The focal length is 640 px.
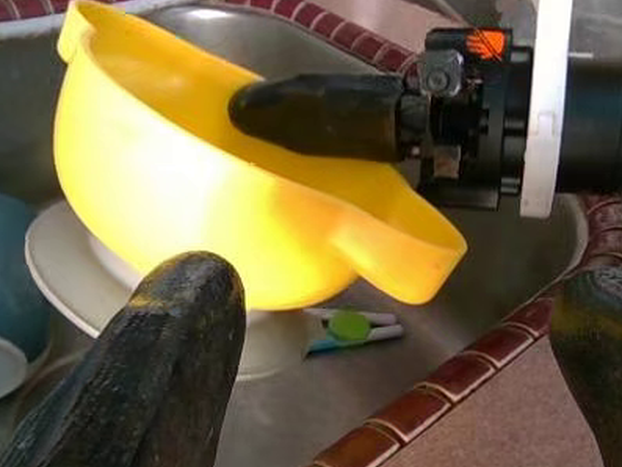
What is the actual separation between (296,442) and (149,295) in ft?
0.87

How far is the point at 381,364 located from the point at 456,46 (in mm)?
217

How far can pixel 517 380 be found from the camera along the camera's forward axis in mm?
169

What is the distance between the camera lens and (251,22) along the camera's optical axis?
0.42 meters

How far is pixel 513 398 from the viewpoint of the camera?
0.536 feet

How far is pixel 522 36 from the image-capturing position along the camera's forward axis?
0.661ft

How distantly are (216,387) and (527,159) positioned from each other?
0.14m

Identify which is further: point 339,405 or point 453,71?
point 339,405

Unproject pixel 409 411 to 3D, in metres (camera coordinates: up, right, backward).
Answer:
(-0.046, 0.026, -0.162)

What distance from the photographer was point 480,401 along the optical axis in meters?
0.16

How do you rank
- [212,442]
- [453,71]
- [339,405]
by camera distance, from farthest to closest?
[339,405], [453,71], [212,442]

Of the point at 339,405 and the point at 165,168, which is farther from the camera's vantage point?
the point at 339,405

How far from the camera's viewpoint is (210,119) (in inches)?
9.24

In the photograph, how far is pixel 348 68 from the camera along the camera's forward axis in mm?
378

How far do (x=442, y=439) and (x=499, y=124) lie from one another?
96mm

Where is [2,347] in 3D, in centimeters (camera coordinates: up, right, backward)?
(-5.3, -14.4, -30.4)

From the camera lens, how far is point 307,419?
0.34 meters

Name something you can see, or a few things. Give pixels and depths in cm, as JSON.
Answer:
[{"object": "white plate", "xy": [68, 279], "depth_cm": 20.4}]
